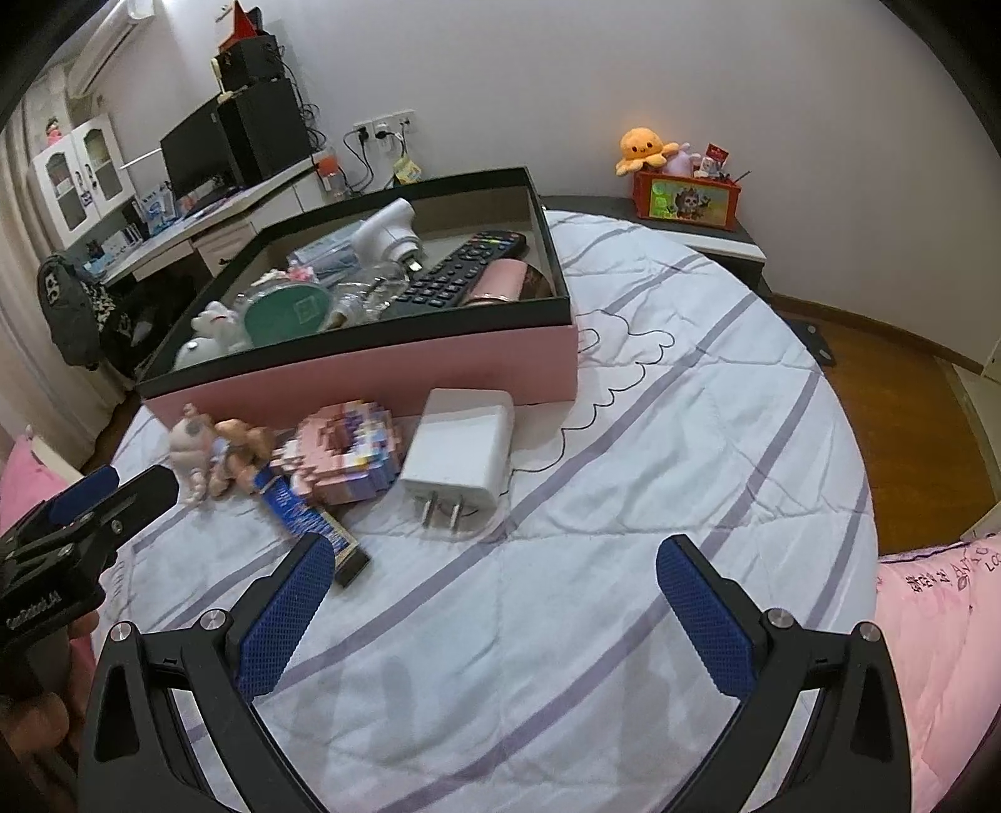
[request] distance the white plug adapter @ <457, 458> and the black remote @ <443, 286>
Answer in inches. Roughly is fine. Return JSON.
[reply] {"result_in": 5}
[request] Of the black remote and the white plug adapter @ <457, 458>, which is a longer way from the camera? Return JSON.
[reply] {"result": "black remote"}
[request] Tell me if the white plug adapter @ <457, 458> is wider than 1 in. Return JSON.
[reply] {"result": true}
